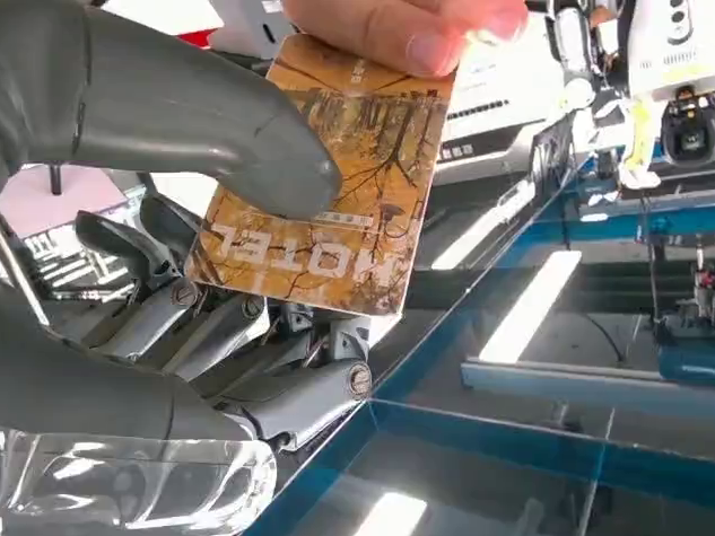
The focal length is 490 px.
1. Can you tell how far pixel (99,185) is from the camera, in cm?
approx. 134.6 cm
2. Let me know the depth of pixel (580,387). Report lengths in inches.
approx. 88.3 in
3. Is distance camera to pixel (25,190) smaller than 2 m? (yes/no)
yes
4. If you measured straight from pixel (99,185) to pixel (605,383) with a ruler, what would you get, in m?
approx. 2.115 m
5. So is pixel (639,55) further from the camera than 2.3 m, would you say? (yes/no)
no
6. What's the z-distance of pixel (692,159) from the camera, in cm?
approx. 181.3 cm
